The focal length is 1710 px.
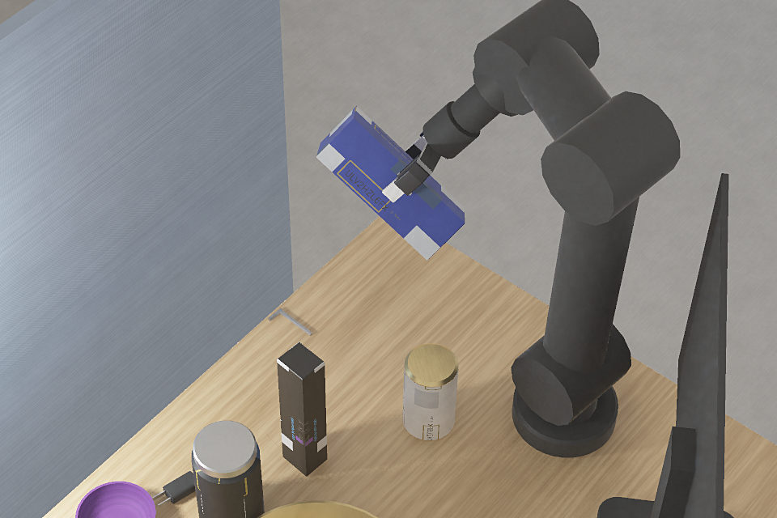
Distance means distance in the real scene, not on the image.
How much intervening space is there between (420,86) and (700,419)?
5.953 feet

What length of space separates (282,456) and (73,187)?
0.42 meters

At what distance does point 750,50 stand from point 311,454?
1.87m

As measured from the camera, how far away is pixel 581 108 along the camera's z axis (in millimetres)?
1827

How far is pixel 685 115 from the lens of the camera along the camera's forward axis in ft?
11.39

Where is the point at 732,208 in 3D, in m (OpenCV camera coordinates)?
(0.665, -0.098, 3.306)

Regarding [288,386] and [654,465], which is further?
[654,465]

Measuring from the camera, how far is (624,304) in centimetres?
314.6

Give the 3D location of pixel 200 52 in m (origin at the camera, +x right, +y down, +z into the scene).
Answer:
(-0.243, -0.267, 2.207)

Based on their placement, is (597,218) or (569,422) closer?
(597,218)

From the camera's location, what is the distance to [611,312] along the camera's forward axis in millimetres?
1971

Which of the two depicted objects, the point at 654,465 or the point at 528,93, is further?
the point at 654,465

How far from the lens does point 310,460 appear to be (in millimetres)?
2092

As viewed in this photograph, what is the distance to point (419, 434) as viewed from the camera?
2135 mm

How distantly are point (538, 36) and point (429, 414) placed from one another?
0.48 m

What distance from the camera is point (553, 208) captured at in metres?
3.30

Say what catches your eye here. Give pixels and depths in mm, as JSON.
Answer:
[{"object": "hex key", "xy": [290, 319], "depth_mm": 2266}, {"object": "charger", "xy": [177, 489], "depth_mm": 2077}]

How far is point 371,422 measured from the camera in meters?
2.16
